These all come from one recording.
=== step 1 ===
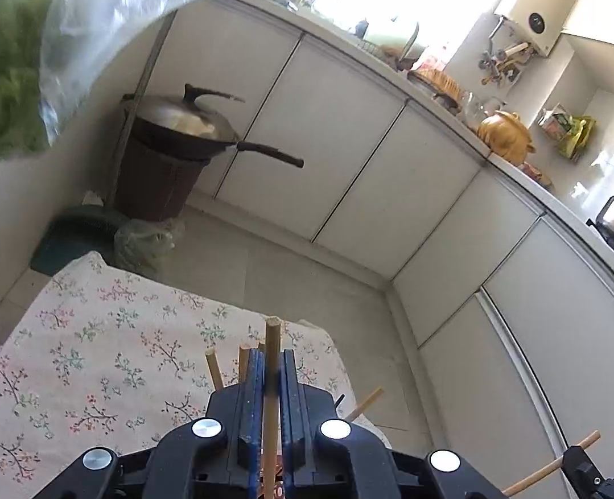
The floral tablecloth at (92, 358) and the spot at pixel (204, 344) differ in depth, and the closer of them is the floral tablecloth at (92, 358).
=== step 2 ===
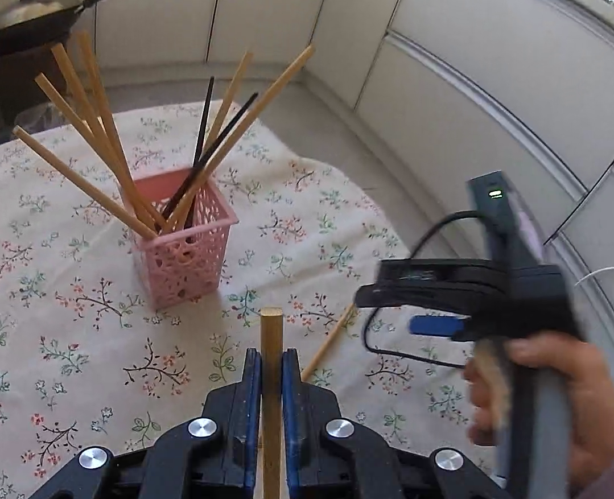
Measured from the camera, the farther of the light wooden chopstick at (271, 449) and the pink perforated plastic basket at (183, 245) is the pink perforated plastic basket.
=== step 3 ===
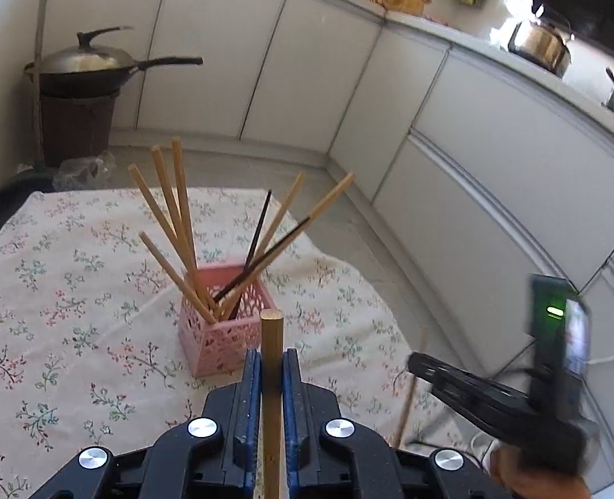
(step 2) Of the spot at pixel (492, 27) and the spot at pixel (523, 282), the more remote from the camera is the spot at pixel (492, 27).
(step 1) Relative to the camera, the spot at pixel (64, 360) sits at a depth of 33.0 centimeters.
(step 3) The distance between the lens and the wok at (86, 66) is 67.4 centimeters.
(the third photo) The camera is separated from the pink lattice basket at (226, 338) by 31.8 centimeters.
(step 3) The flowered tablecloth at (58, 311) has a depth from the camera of 33.1 centimeters.
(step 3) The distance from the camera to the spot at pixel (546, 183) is 68.5 centimeters.
